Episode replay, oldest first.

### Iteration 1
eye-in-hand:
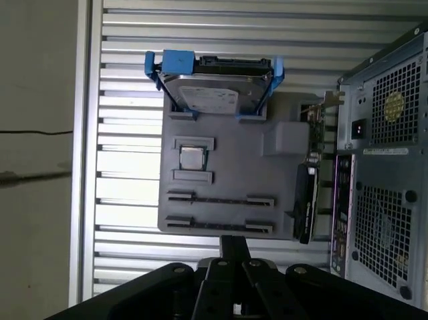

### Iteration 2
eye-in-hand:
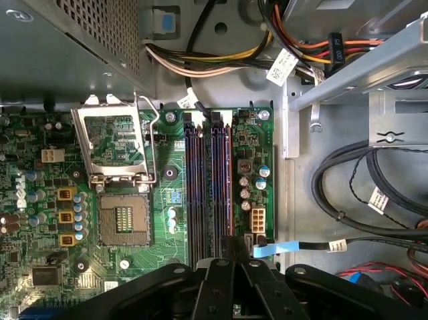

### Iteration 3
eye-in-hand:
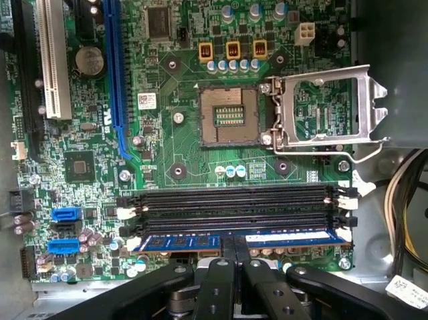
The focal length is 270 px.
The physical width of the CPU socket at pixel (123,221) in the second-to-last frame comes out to 4 centimeters.
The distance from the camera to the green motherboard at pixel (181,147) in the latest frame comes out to 19 centimeters.
